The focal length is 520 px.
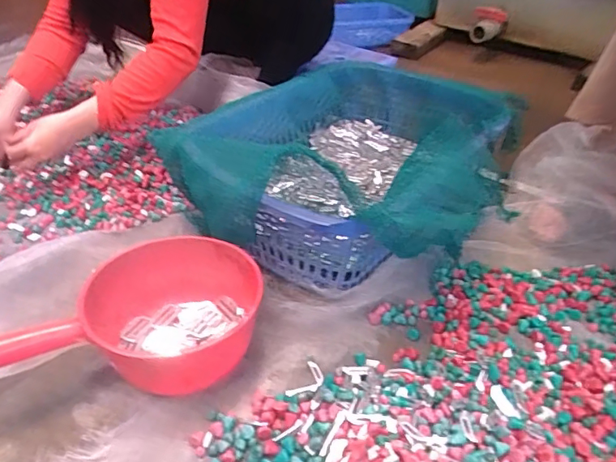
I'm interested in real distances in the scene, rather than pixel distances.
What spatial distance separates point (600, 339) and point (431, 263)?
0.731 ft

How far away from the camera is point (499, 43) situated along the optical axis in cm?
212.6

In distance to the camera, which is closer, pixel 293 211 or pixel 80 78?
pixel 293 211

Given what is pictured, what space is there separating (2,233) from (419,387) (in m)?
0.632

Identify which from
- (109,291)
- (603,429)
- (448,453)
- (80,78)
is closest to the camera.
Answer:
(448,453)

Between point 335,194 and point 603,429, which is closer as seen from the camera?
point 603,429

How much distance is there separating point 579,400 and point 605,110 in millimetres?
406

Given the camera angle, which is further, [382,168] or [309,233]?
[382,168]

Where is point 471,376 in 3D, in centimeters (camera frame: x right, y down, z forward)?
(18.4, 16.4, 58.0)

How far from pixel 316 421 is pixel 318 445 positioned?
0.028 m

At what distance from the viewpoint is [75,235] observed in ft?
2.435

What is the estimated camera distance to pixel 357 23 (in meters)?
2.009

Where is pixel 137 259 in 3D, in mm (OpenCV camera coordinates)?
(-202, 34, 611)

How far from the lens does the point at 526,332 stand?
648mm

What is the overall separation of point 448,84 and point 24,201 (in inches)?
28.47

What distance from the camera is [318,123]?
0.903 metres

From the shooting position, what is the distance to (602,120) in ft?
2.426

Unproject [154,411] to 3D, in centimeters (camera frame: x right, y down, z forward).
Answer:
(-16.1, 19.0, 54.2)

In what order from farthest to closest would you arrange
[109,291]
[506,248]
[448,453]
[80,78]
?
[80,78] > [506,248] > [109,291] > [448,453]

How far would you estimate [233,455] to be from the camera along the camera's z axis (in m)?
0.500

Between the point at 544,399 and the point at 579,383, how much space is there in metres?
0.051

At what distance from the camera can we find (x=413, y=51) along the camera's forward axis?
6.732ft

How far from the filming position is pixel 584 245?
2.606ft
